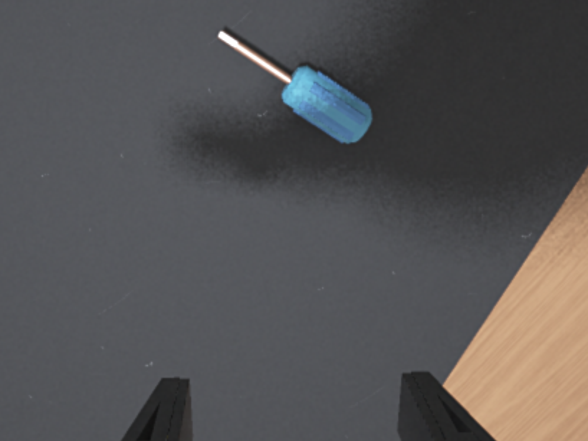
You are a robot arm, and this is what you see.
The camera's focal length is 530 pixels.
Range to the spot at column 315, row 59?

289 mm

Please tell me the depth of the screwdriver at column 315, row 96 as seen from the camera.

273 mm

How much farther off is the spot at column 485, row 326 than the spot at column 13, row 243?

47 mm

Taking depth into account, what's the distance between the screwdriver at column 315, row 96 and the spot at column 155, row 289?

154 mm

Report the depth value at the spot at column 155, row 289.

326 mm

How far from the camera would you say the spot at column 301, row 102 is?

275 mm

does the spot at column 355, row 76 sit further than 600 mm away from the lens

No

